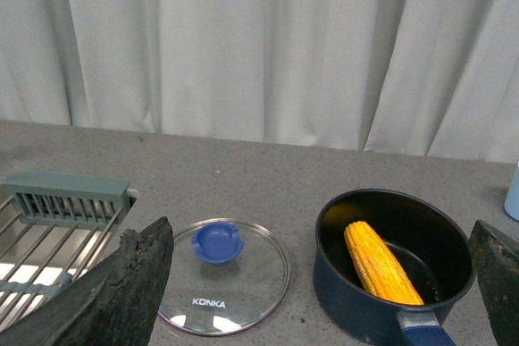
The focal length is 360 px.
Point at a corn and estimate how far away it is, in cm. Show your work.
Position in the image: (384, 278)
Edge pixels: (361, 280), (395, 258)
Size in pixels = sqrt((395 - 361)^2 + (280 - 258)^2) = 40 px
Physical size ≈ 4.5 cm
Distance = focal length * physical size / size in pixels = 360 * 4.5 / 40 = 40.5 cm
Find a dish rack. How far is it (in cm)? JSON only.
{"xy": [60, 218], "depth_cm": 60.0}
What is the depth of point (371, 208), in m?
0.464
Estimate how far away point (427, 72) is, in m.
0.618
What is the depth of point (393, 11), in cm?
57.5
